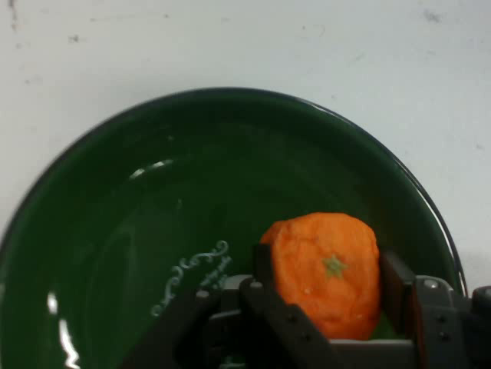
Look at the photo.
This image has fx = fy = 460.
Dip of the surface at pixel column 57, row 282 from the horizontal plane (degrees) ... 42
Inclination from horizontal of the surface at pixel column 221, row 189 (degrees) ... 8
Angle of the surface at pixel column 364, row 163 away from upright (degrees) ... 40
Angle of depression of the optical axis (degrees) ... 69
